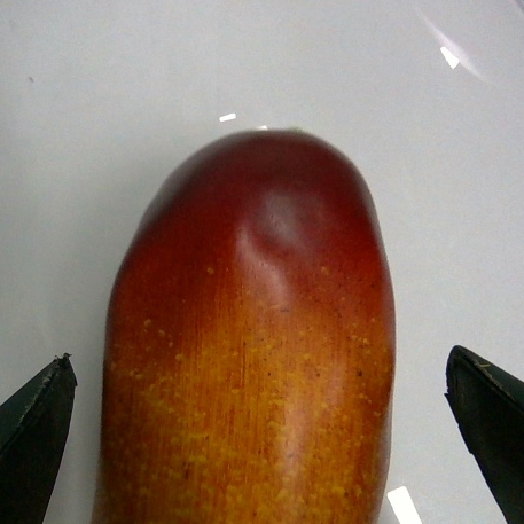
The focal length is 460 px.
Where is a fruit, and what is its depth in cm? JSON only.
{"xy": [250, 351], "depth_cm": 7.4}
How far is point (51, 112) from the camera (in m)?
0.14
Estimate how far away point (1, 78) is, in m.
0.14
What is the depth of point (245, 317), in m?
0.07
